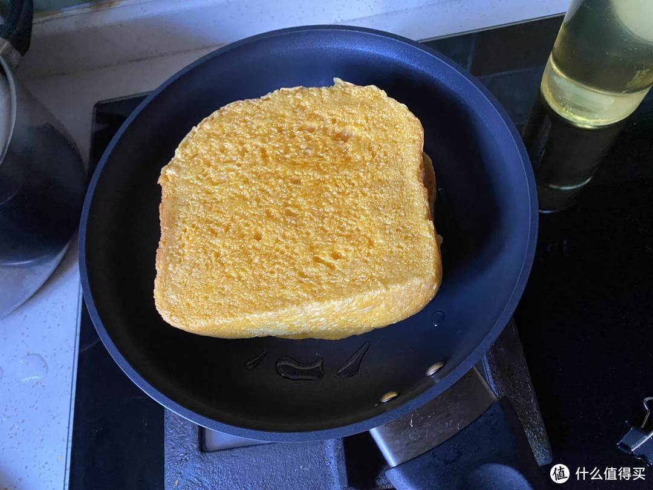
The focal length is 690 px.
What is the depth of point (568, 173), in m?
0.409
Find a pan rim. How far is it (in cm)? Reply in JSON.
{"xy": [392, 410], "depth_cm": 29.0}
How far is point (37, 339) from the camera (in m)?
0.384
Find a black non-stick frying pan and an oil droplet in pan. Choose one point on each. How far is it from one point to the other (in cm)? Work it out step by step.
Black non-stick frying pan: pixel (272, 366), depth ≈ 34.9 cm
Oil droplet in pan: pixel (300, 369), depth ≈ 34.8 cm
Offset in the image plane ≈ 1.4 cm
Depth offset = 34.9 − 34.8 = 0.1 cm
Total distance = √(offset in the image plane² + depth offset²) = √(1.4² + 0.1²) = 1.4 cm
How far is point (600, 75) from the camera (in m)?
0.356
